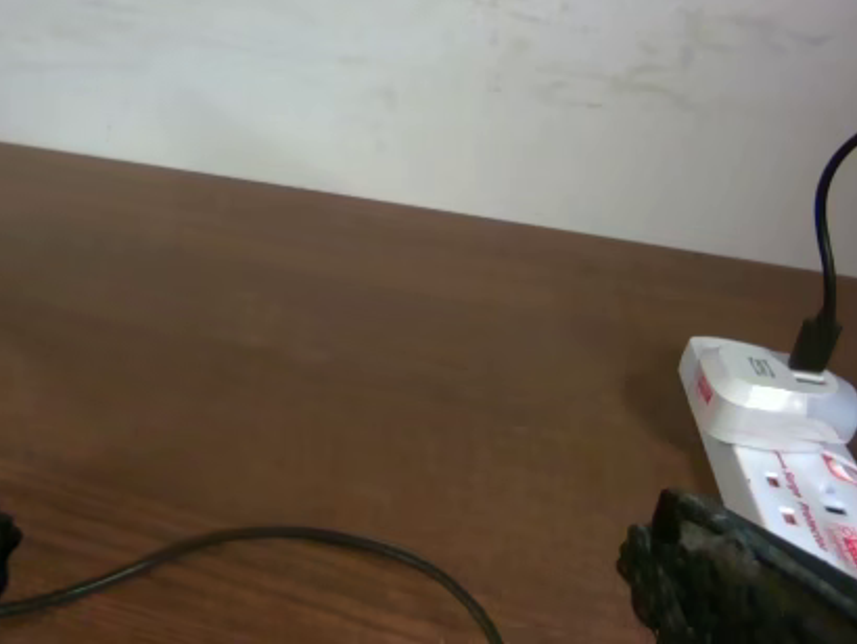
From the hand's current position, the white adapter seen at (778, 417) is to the right.
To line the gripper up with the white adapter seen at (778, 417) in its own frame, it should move 21.8cm right and 13.2cm down.
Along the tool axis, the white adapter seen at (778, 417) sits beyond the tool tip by 19.7cm.
